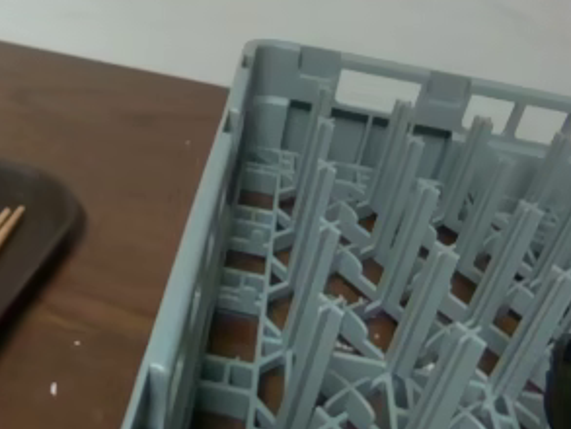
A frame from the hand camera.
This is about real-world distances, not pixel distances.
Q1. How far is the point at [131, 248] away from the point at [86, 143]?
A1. Approx. 12.9 cm.

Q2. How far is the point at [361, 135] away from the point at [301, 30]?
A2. Approx. 14.4 cm.

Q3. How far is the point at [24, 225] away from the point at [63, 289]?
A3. Approx. 6.2 cm.

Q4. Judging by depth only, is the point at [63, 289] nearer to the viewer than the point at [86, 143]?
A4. Yes.

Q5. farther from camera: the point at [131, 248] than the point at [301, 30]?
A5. No.

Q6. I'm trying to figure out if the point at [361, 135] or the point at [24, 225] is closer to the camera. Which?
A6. The point at [24, 225].

